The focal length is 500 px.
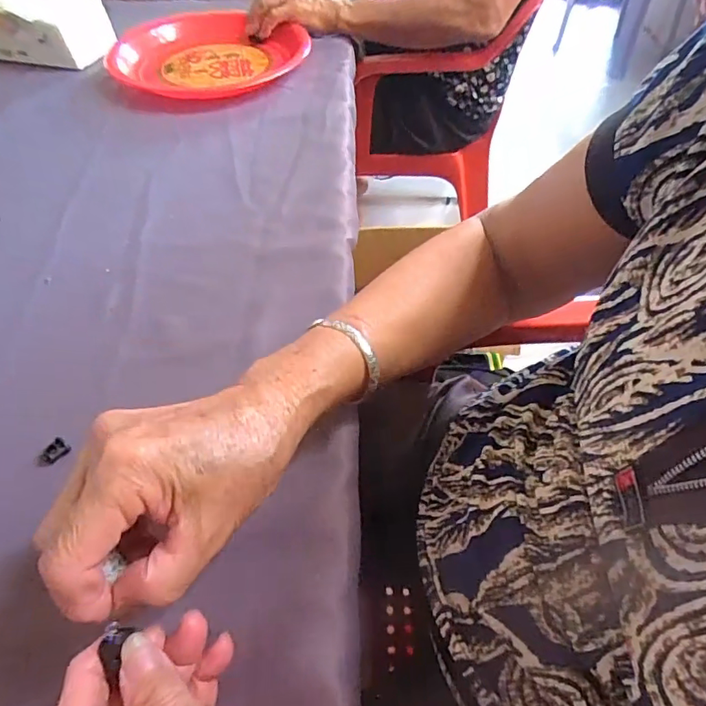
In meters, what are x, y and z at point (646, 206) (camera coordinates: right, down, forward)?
(0.146, -0.072, 0.244)

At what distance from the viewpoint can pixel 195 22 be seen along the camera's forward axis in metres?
0.740

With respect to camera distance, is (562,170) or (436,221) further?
(436,221)

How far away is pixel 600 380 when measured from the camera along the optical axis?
0.242m

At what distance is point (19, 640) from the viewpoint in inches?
10.45

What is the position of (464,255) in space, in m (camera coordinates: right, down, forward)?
(0.075, -0.065, 0.332)

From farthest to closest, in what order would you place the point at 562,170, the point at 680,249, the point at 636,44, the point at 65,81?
1. the point at 636,44
2. the point at 65,81
3. the point at 562,170
4. the point at 680,249

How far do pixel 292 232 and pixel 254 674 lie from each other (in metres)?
0.351

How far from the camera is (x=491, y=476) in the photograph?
29.3 centimetres

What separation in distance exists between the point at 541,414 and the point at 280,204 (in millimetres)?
326

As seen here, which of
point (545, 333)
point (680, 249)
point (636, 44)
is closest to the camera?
point (680, 249)

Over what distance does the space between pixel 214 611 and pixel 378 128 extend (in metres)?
0.823

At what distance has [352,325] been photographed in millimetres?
294

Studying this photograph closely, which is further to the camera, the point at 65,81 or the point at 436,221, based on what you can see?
the point at 436,221

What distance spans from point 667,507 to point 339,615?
0.171 meters

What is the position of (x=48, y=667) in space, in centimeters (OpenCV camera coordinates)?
(-15.3, 15.9, 25.7)

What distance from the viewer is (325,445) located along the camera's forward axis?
1.066 feet

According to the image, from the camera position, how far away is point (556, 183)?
1.007 ft

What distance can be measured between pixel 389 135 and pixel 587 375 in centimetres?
76.0

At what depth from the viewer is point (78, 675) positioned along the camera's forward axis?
205 millimetres

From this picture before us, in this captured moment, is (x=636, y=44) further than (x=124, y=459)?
Yes

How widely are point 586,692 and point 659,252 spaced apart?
204 millimetres

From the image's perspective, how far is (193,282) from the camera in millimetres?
432
